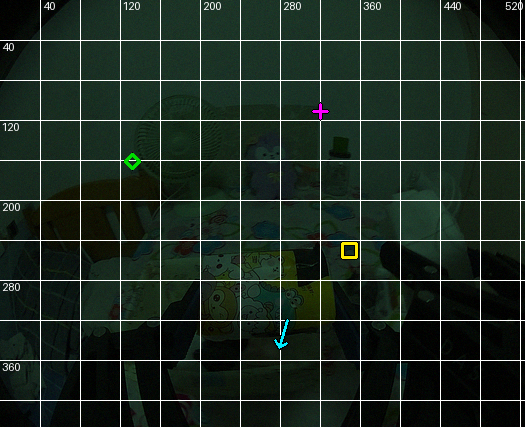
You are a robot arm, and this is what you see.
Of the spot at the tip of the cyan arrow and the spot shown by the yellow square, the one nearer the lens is the spot at the tip of the cyan arrow.
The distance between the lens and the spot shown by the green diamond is 578 mm.
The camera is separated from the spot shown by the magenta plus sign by 599 mm.
